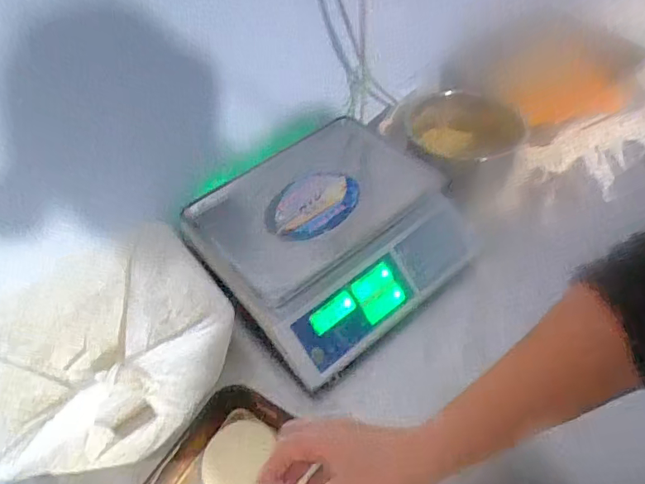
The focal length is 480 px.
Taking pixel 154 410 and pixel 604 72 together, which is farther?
pixel 604 72

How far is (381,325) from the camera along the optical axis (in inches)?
26.23

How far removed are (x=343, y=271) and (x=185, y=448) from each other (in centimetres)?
29.3

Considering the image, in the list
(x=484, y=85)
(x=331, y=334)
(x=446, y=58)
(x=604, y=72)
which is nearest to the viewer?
(x=331, y=334)

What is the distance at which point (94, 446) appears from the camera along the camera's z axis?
0.559 m

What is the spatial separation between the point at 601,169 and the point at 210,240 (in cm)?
71.2

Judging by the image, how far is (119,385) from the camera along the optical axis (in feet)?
1.819

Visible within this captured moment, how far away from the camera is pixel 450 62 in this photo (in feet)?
3.007

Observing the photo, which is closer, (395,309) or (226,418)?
(226,418)

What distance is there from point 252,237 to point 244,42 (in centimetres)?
26.0

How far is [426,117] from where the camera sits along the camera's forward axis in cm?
85.4

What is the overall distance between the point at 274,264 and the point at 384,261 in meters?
0.159

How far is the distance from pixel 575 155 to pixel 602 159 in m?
0.051

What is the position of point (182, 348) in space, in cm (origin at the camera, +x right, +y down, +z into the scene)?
(-17.7, 13.5, 60.4)

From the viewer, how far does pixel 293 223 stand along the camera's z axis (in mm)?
701

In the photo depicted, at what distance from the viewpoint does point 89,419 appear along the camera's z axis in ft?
1.809

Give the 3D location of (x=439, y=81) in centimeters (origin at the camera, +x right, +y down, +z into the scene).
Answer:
(24.0, -32.8, 97.3)

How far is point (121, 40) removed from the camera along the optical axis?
56.7 cm

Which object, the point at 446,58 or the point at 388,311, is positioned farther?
the point at 446,58

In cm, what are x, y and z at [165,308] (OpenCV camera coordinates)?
(-20.8, 8.8, 63.6)

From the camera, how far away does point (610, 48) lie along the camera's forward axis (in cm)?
110.3

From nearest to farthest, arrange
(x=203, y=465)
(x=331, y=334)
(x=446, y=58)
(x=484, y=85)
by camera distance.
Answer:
(x=203, y=465), (x=331, y=334), (x=446, y=58), (x=484, y=85)

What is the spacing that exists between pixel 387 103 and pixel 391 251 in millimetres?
386
